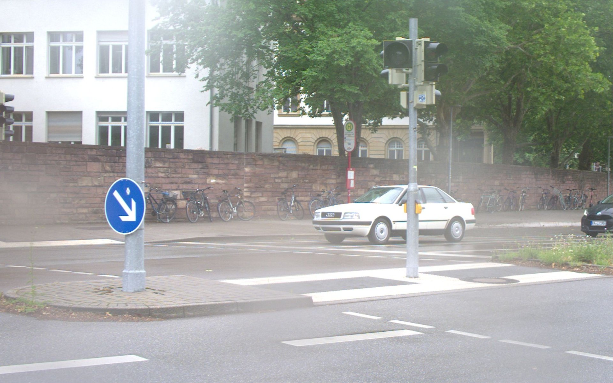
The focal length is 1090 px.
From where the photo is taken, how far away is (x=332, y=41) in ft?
118

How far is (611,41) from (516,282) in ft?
106

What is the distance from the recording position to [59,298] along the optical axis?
10.9 metres

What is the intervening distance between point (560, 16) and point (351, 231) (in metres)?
20.6

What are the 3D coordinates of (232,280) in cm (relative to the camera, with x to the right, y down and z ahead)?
(-91, 118, 1394)

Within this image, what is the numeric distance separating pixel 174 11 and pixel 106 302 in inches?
1310

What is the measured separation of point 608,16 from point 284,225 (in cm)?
1884

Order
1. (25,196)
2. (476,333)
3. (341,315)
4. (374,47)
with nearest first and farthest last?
(476,333) → (341,315) → (25,196) → (374,47)

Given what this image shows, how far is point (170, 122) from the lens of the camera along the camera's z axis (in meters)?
47.3

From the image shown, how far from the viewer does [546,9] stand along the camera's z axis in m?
41.3

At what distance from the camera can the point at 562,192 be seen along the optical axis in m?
57.5

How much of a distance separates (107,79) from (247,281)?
35.1 metres

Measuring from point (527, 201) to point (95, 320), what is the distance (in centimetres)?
4420

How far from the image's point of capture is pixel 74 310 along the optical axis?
1046 centimetres

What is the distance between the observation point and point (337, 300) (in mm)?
12249

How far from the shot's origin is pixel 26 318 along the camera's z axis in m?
10.1

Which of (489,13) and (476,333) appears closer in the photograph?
(476,333)

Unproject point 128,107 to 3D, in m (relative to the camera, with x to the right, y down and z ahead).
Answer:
(-7.64, -3.44, 47.46)

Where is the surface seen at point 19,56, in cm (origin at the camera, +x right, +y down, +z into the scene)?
(-1370, -624, 5253)

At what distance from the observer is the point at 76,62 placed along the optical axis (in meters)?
50.7

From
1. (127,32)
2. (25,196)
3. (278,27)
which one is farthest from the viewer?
(127,32)

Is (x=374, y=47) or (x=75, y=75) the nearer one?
(x=374, y=47)

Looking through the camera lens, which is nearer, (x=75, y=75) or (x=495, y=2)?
(x=495, y=2)
